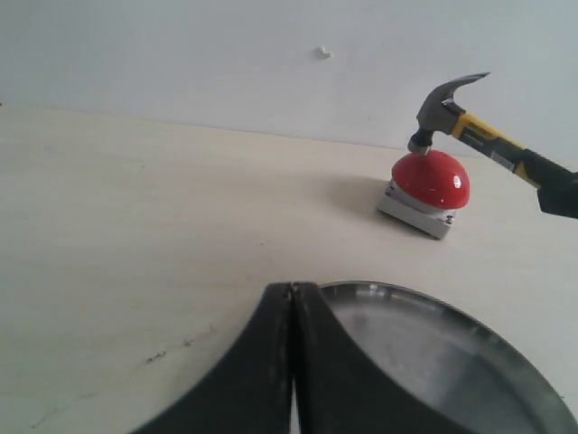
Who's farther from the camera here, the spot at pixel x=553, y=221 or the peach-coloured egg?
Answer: not visible
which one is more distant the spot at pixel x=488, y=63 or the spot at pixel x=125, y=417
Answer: the spot at pixel x=488, y=63
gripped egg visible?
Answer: no
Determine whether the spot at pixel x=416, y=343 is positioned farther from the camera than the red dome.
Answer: no
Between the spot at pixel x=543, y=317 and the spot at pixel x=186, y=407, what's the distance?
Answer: about 18.1 inches
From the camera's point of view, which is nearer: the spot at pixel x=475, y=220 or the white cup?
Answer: not in this picture
